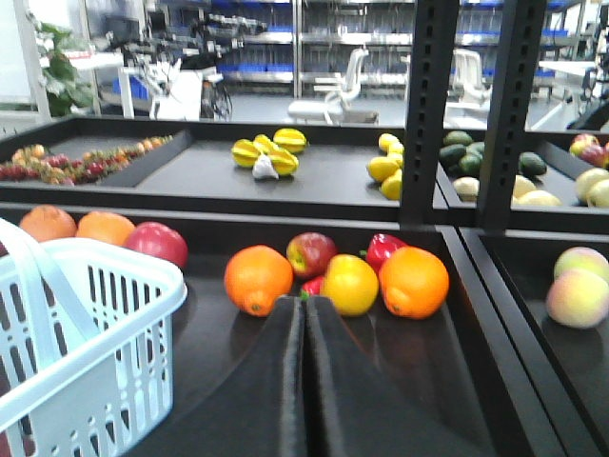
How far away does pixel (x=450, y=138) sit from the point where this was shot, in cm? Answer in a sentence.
The distance from the camera to pixel (x=450, y=138) comes out to 139.6 centimetres.
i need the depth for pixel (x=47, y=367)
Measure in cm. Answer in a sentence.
The distance from the camera to pixel (x=47, y=367) comes out to 32.8 centimetres.
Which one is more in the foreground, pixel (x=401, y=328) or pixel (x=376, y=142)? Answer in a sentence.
Looking at pixel (x=401, y=328) and pixel (x=376, y=142), the camera sits closer to pixel (x=401, y=328).
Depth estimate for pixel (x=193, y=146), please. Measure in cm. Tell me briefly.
Pixel (x=193, y=146) lies at roughly 151.5 centimetres from the camera.
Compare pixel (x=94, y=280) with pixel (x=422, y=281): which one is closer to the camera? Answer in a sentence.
Between pixel (x=94, y=280) and pixel (x=422, y=281), the one that comes first in depth is pixel (x=94, y=280).
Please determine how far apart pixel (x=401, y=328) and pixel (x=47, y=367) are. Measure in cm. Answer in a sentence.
Pixel (x=47, y=367) lies at a distance from pixel (x=401, y=328) of about 42.1 centimetres.
